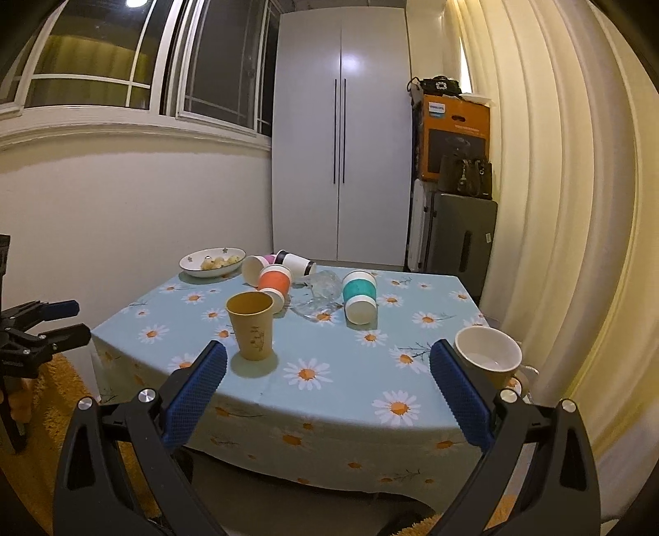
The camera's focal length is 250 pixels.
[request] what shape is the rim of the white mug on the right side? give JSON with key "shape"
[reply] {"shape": "round"}
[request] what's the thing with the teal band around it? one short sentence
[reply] It's a white cup with a teal band.
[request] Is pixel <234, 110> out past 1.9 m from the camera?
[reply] no
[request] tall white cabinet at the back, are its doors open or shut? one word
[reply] Shut
